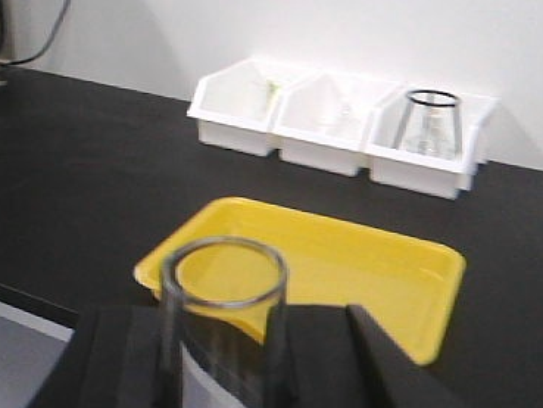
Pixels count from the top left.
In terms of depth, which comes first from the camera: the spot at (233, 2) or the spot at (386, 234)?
spot at (386, 234)
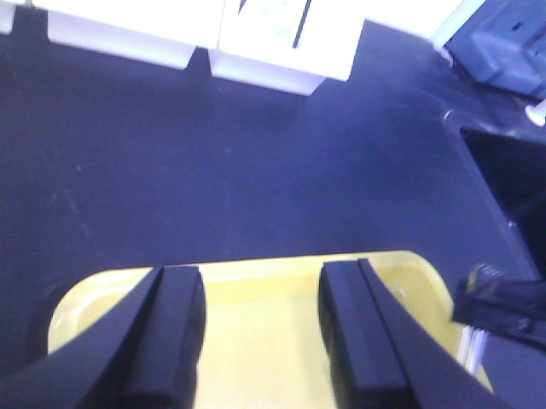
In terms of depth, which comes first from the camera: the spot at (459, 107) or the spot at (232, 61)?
spot at (232, 61)
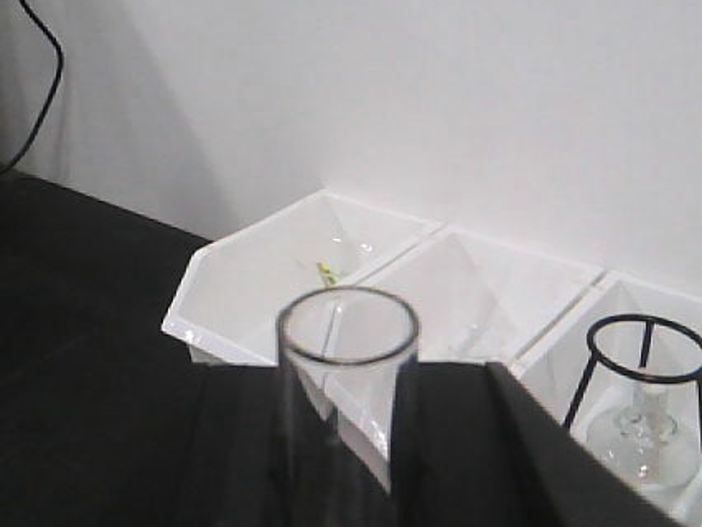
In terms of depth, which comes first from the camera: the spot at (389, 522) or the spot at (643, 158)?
spot at (389, 522)
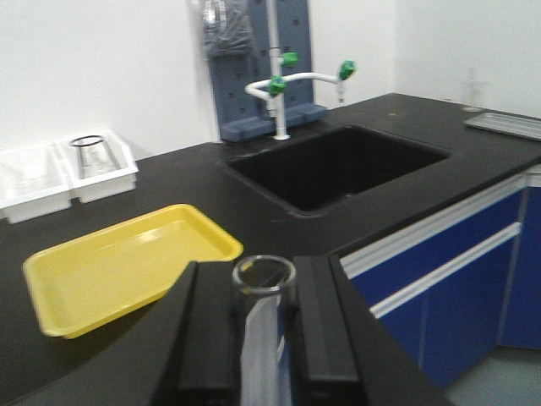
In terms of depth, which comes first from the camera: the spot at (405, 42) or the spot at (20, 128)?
spot at (20, 128)
